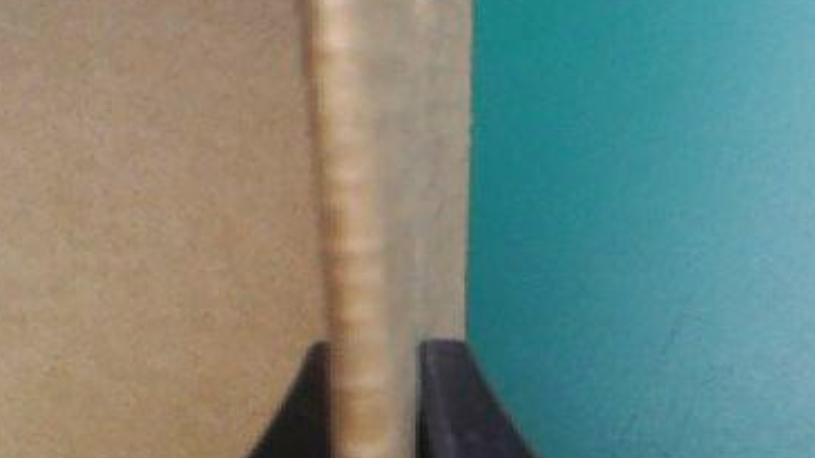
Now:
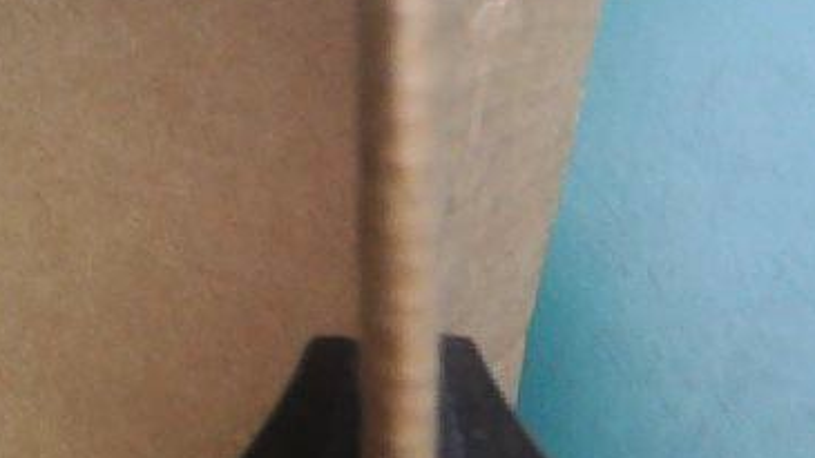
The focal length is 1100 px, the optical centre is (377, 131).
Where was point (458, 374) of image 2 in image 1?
on the gripper
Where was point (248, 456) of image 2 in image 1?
on the gripper
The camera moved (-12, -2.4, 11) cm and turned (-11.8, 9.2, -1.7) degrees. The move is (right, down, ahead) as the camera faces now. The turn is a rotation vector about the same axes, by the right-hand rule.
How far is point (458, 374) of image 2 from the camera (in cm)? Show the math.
In image 1: it moves with the camera, so can't triangulate
Depth by eye ≈ 10.9 cm
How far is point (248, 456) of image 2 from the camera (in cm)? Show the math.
In image 1: it moves with the camera, so can't triangulate
Depth by eye ≈ 9.2 cm
